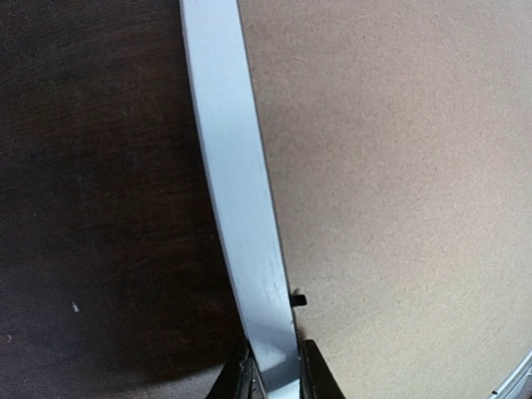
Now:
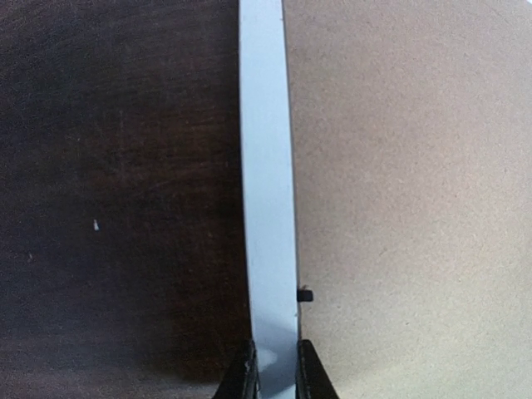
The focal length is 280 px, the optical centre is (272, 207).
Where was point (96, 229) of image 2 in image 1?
[76, 310]
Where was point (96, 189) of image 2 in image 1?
[67, 271]
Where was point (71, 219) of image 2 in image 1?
[45, 301]
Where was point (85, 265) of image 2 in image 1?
[72, 344]
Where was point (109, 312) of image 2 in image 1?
[106, 383]
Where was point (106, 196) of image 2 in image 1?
[81, 278]
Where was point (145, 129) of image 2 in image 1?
[113, 200]
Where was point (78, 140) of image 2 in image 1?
[34, 214]
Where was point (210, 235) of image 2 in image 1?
[200, 309]
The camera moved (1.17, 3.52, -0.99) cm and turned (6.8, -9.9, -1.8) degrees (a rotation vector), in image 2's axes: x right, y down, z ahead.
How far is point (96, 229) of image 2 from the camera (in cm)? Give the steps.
Same point in image 1: (76, 310)
Lens distortion: too large to triangulate
Estimated depth ≈ 9.2 cm
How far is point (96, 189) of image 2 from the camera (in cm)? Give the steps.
Same point in image 1: (67, 271)
Lens distortion: too large to triangulate
Estimated depth ≈ 9.2 cm
